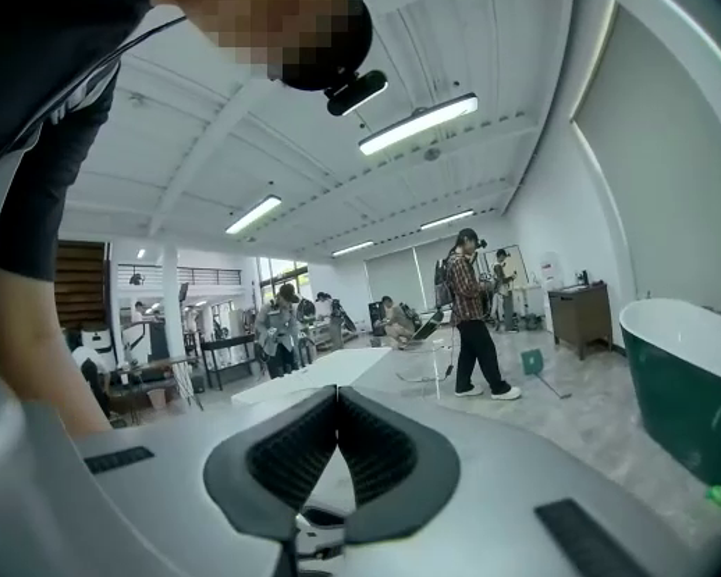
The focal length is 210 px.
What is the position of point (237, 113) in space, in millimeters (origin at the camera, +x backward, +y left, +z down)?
(-1192, 950, -1409)

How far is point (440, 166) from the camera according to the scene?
2.91 meters

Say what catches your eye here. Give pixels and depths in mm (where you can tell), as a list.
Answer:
- person (471, 313): 1734 mm
- green tub (707, 388)
- white tub (305, 377): 1615 mm

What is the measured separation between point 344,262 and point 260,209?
105.60 inches

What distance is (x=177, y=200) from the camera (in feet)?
7.11

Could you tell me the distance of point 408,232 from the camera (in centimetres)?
470.1

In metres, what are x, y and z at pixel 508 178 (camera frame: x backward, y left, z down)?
(-3.500, -3.012, -2.140)

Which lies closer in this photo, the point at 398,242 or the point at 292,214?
the point at 292,214

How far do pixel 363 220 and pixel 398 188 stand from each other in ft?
4.35

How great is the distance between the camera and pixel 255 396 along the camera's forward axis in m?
1.24

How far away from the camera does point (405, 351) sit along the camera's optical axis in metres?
4.04

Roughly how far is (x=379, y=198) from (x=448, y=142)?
1635 mm

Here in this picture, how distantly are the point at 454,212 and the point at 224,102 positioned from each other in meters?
4.43

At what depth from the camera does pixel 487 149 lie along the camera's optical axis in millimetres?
2549

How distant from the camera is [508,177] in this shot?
3.46 metres

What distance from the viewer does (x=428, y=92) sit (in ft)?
5.08

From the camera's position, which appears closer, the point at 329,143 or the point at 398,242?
the point at 329,143
